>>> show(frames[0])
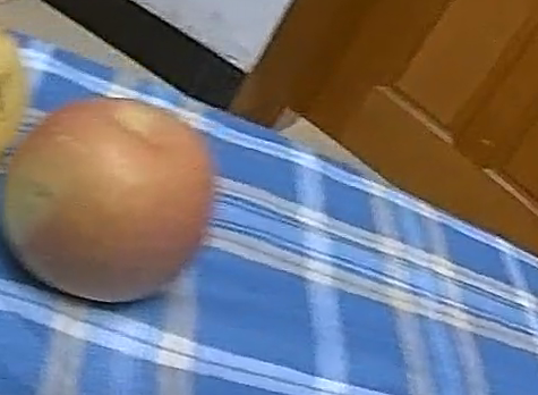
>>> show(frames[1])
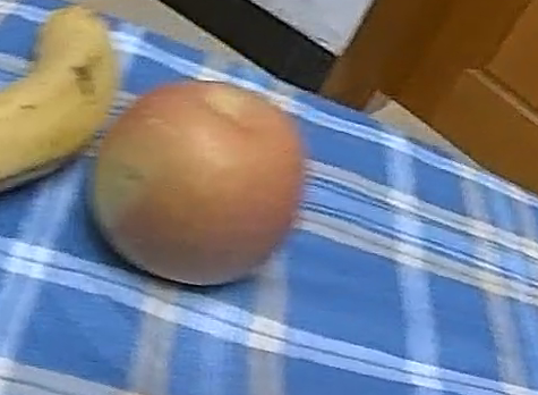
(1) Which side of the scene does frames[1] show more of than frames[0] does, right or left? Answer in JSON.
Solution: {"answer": "left"}
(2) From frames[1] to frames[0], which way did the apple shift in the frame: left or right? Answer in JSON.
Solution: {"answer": "left"}
